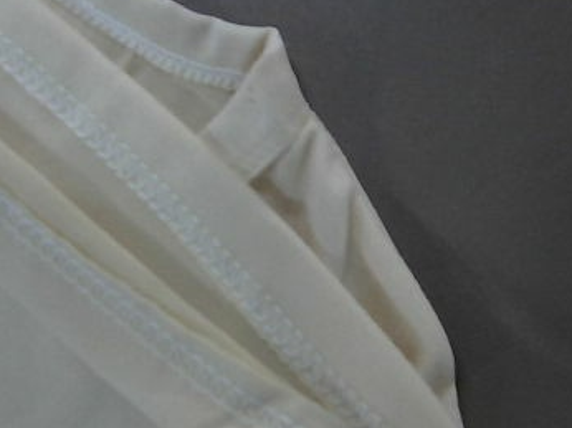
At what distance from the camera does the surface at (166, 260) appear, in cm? I'd say 18.3 cm.
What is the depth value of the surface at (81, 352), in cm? 18.4 cm or so.
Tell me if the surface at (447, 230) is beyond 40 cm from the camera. no
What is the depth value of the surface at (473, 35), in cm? The surface at (473, 35) sits about 18.4 cm away.
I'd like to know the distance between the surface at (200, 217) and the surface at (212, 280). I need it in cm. I'd say 1.5 cm.
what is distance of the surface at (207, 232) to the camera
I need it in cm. Roughly 18.2 cm.
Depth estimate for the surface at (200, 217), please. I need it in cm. I'd say 18.3 cm.
